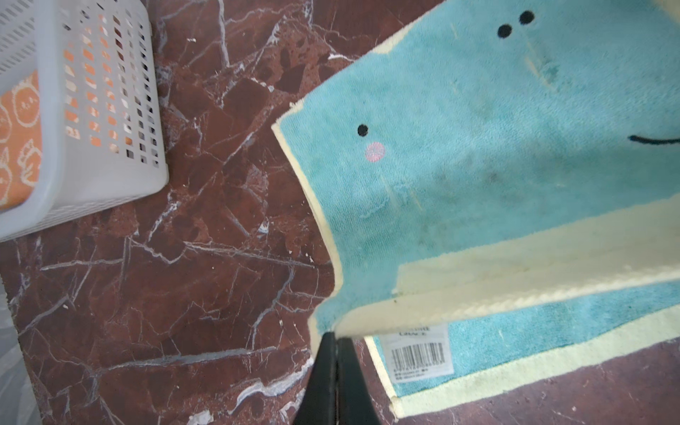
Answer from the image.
Depth of pixel (372,58) from the viewer?
191 mm or so.
Say how far pixel (372,379) is from pixel (261,238).
The distance is about 142 mm.
Tell me how far it is between pixel (372,58) and pixel (361,85).
Approximately 22 mm.
Guess how far pixel (372,379) is from the lens.
About 187 mm.
How much further from the camera does pixel (261,238) appear to be than pixel (470,108)?
Around 51 mm deeper.
What distance is pixel (361,85) from the camera at?
Roughly 192 mm from the viewpoint.
